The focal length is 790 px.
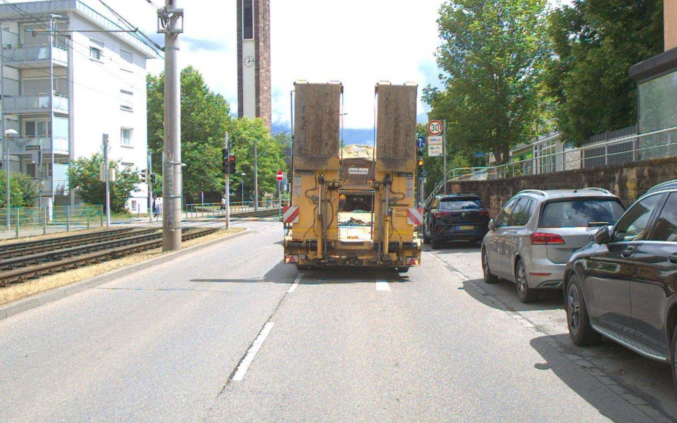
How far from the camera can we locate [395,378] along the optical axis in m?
6.71

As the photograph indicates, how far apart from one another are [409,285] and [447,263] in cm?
483

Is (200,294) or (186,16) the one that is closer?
(200,294)

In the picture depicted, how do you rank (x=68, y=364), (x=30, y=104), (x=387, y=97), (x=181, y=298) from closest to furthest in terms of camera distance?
1. (x=68, y=364)
2. (x=181, y=298)
3. (x=387, y=97)
4. (x=30, y=104)

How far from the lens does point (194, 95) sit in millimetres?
74056

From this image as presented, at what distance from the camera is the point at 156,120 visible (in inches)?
2899

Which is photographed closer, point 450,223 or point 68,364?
point 68,364

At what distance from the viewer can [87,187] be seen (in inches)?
2088

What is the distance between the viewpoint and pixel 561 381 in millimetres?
6661

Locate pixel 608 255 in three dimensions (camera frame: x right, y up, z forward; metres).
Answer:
(2.57, -0.40, 7.43)

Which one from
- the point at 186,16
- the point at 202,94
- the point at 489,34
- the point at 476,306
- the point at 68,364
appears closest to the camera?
the point at 68,364

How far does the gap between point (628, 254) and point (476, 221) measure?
53.3ft

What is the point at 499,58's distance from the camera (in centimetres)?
3415

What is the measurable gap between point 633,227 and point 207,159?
220 ft

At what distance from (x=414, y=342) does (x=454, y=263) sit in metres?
10.1

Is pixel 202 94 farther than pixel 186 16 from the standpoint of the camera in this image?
Yes

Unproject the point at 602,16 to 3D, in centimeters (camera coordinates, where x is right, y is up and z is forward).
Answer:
(824, 578, 2425)

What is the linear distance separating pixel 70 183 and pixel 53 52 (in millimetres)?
8278

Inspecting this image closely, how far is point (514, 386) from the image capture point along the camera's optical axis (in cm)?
645

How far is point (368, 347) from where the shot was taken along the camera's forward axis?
8.15 m

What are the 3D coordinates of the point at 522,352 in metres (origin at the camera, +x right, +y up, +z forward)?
(1.84, -1.34, 7.82)

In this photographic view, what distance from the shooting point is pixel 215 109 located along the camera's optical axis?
74.4 metres

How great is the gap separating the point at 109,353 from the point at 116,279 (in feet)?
22.0
